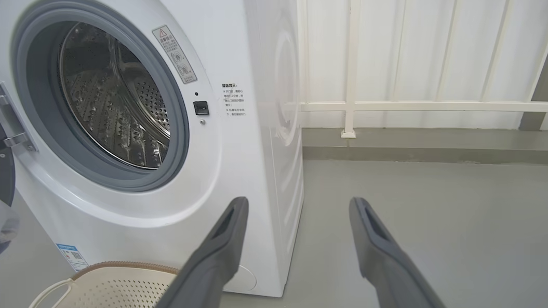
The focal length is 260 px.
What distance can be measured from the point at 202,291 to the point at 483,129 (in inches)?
60.93

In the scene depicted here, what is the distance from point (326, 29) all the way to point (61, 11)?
92.6cm

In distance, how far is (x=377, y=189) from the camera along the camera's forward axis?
94.3 cm

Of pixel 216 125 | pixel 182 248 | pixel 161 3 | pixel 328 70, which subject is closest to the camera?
pixel 161 3

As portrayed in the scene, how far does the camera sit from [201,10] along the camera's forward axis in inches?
12.56

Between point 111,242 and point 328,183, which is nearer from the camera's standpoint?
point 111,242

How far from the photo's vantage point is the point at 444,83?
3.488ft

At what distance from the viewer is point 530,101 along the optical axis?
1014mm

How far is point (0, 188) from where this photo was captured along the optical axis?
1.526 feet

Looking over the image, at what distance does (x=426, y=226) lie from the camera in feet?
2.430

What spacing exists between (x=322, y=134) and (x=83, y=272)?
40.92 inches

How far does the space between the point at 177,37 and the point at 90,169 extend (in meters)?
0.341

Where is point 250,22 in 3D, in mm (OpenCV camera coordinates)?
(-30, -163, 323)

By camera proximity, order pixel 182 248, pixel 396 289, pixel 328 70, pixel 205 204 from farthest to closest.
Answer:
1. pixel 328 70
2. pixel 182 248
3. pixel 205 204
4. pixel 396 289

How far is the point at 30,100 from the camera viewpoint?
463 mm

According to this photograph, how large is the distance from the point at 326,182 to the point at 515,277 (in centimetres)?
62.1

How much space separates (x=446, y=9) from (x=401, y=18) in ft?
0.556

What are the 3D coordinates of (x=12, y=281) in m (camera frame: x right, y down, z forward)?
(-0.729, 0.355, 0.699)

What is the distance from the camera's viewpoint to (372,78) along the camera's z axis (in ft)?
3.703

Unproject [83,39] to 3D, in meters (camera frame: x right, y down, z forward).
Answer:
(-0.410, -0.248, 0.570)

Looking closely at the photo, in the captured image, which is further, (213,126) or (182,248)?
(182,248)

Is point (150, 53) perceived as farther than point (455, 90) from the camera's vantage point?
No

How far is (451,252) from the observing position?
64.0 cm
